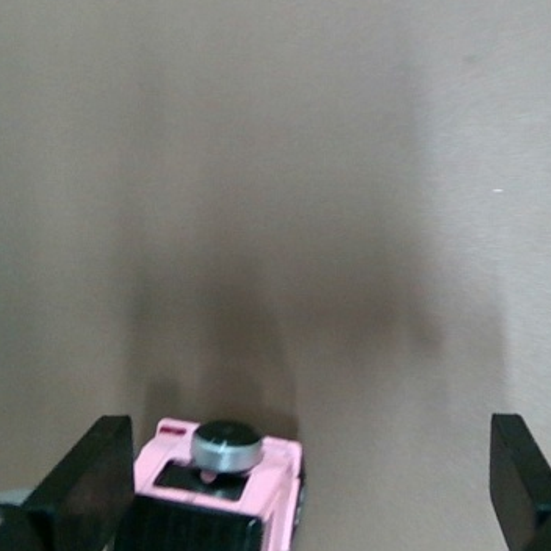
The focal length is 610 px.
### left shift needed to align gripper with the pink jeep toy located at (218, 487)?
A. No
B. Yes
B.

